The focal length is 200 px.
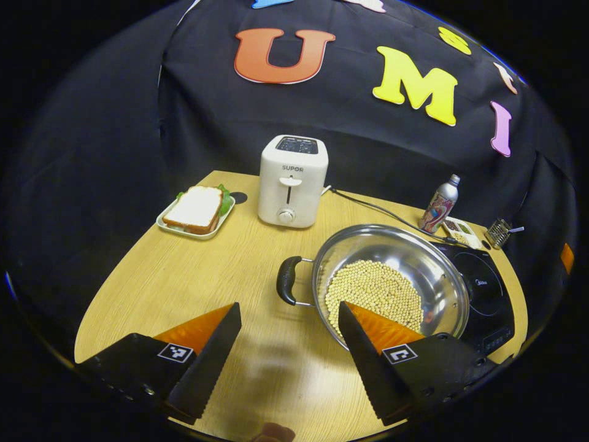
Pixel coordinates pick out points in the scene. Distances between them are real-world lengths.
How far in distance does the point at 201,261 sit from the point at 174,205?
14.5 centimetres

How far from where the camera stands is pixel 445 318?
19.9 centimetres

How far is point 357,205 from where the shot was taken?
0.503 meters

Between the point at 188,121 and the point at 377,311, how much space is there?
74.3cm

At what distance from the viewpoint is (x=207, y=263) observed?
286 millimetres

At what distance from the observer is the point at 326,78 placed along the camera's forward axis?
0.430m

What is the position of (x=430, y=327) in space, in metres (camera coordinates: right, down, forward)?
(0.212, 0.187, 0.206)

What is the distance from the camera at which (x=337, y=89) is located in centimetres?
45.3

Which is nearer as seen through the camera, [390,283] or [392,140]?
[390,283]

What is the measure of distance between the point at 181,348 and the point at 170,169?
2.246ft

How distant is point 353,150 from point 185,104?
578mm

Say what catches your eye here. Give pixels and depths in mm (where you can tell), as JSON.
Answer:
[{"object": "wooden table", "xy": [199, 276], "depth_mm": 263}, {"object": "white toaster", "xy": [292, 181], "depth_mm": 313}, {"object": "black induction cooktop", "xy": [484, 288]}, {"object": "plate", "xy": [199, 236], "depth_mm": 312}, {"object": "steel pot", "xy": [395, 270], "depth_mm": 311}]

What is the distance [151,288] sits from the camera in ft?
0.732

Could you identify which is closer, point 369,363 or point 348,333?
point 369,363

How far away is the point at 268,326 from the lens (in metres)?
0.218

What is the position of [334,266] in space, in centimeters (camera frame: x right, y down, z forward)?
(6.3, 8.0, 29.6)

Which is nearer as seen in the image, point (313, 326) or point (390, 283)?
point (313, 326)

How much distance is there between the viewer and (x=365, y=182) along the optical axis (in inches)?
24.56
